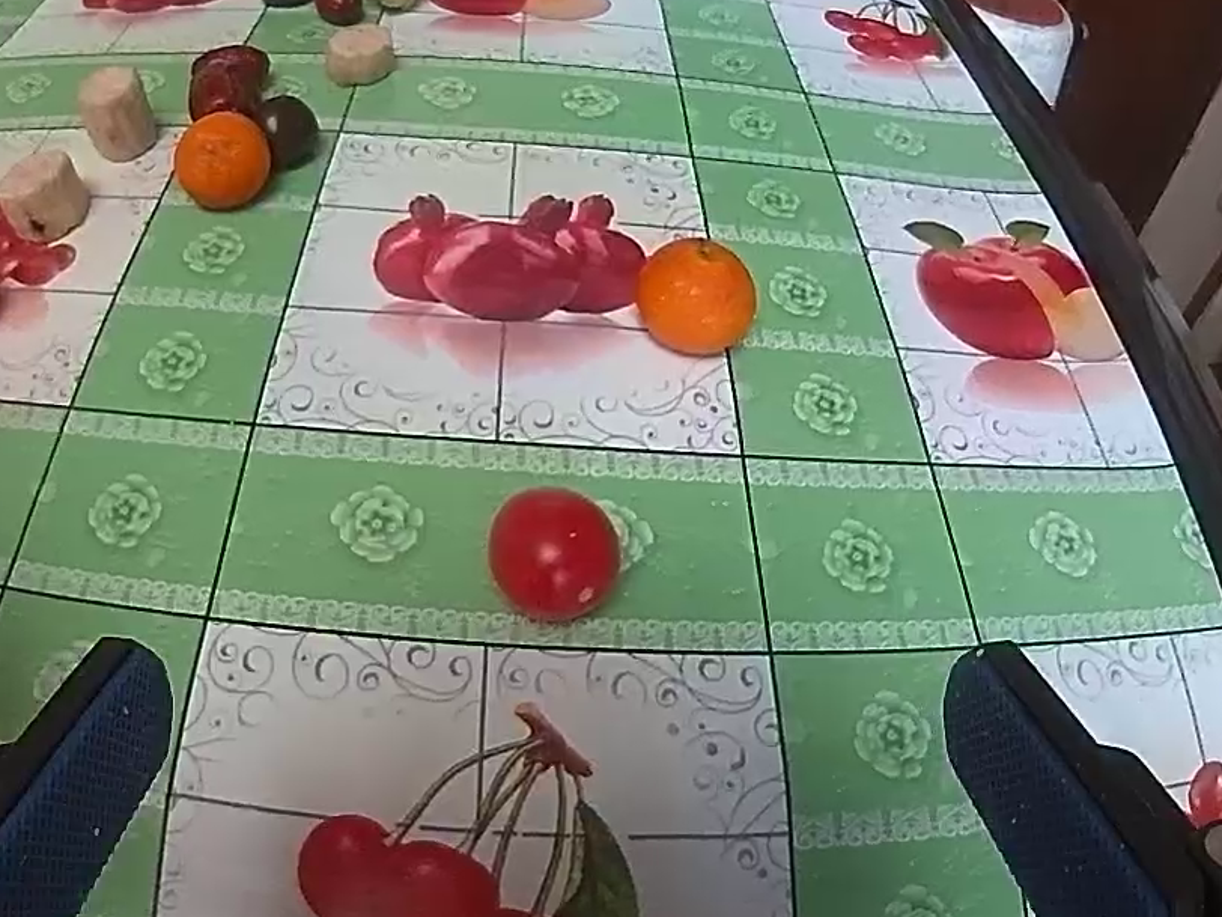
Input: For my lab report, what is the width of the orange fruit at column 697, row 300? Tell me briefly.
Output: The orange fruit at column 697, row 300 measures 0.034 meters across.
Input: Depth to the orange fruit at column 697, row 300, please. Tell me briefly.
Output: From the lens, the orange fruit at column 697, row 300 is about 0.258 meters away.
